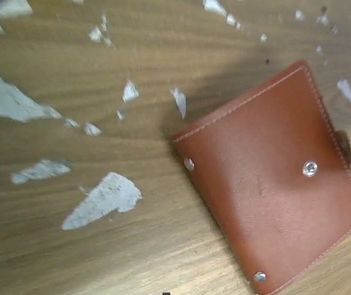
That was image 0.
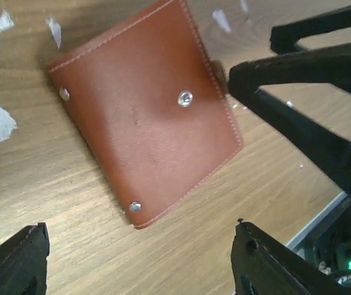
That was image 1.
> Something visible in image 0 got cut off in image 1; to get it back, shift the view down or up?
Up.
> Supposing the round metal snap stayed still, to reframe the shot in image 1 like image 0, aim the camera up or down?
Up.
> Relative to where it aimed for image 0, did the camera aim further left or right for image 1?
Right.
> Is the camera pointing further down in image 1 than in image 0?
Yes.
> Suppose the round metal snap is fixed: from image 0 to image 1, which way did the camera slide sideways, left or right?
Right.
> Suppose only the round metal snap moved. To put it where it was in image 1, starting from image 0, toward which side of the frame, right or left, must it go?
Left.
